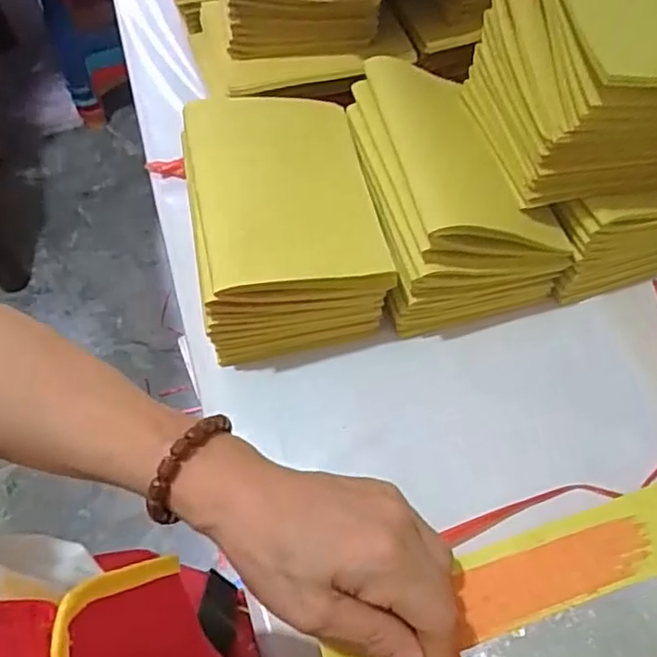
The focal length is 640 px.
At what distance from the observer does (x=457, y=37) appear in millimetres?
526

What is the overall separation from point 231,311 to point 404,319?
12.3 cm

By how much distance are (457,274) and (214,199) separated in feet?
0.621

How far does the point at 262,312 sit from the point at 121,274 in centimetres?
140.9

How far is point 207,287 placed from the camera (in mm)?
382

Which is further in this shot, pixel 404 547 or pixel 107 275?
pixel 107 275

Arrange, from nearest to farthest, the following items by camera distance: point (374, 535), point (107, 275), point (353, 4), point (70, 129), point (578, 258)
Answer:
point (374, 535), point (578, 258), point (353, 4), point (107, 275), point (70, 129)

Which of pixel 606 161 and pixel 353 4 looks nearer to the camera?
pixel 606 161

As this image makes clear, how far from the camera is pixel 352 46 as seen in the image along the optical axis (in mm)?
532

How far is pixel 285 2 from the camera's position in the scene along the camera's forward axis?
0.485m

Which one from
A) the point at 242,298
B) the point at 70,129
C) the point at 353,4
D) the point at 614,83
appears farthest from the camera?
the point at 70,129

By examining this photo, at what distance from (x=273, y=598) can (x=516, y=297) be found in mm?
290

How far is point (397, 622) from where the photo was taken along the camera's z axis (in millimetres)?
261

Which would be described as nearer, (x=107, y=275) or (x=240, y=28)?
(x=240, y=28)

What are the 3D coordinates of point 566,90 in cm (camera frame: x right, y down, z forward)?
(13.3, -13.3, 35.6)

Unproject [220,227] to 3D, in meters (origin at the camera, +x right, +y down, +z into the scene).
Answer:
(-0.083, -0.077, 0.490)

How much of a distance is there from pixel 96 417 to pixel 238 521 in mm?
80

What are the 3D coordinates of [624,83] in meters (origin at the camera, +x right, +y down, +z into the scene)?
(0.152, -0.126, 0.326)

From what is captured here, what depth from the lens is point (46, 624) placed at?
0.153 m

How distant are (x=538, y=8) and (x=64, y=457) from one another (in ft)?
1.175

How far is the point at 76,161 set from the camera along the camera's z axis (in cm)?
199.6

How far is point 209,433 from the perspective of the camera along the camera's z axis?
293 mm

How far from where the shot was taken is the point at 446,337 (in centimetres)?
47.0
